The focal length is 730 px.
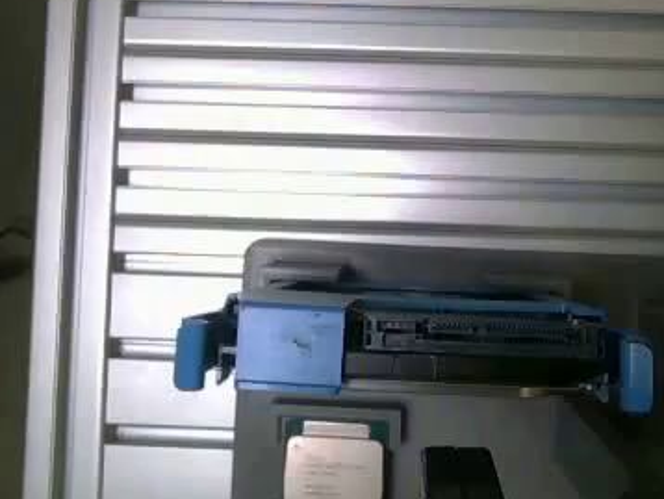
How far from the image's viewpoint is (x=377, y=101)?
333 millimetres

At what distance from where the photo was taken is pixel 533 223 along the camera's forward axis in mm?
326

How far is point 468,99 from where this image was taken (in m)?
0.33

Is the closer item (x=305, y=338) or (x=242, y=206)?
(x=305, y=338)

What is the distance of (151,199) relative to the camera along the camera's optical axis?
34.9 centimetres

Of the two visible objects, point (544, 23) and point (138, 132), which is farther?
point (138, 132)

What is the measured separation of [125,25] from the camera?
34.8cm

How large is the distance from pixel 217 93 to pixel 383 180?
3.45 inches

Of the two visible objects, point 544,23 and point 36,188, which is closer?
point 544,23

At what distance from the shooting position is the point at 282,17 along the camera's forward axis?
1.108 ft

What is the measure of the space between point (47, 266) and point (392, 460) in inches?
7.17

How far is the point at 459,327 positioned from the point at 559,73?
0.614 ft

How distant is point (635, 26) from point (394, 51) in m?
0.11

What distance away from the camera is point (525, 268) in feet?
1.06

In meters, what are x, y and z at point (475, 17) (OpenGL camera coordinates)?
(0.066, 0.107, -0.325)

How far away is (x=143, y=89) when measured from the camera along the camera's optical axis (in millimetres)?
348

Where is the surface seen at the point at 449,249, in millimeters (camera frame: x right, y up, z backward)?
(54, 0, -329)

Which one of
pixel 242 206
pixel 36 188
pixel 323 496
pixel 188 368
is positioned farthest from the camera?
pixel 36 188

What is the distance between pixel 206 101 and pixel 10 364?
1.02 m

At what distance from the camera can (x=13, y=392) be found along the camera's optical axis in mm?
1226

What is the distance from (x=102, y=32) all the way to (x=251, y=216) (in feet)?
0.37

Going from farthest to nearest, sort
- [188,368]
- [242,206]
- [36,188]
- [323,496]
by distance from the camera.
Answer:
[36,188]
[242,206]
[323,496]
[188,368]

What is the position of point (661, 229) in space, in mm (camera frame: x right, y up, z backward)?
(149, 9, -319)
